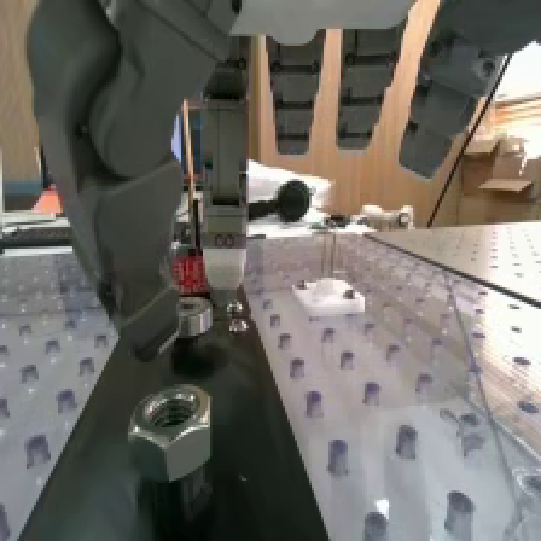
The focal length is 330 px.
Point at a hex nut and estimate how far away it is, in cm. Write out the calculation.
Location: (170, 431)
Opposite edges: (129, 433), (208, 433)
Size in pixels = 208 - 129 = 79 px
True size ≈ 1.8 cm
Distance = focal length · true size / size in pixels = 330 · 1.8 / 79 = 7.5 cm
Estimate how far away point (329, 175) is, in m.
2.61
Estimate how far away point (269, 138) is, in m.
2.45
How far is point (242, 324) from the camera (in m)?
0.17
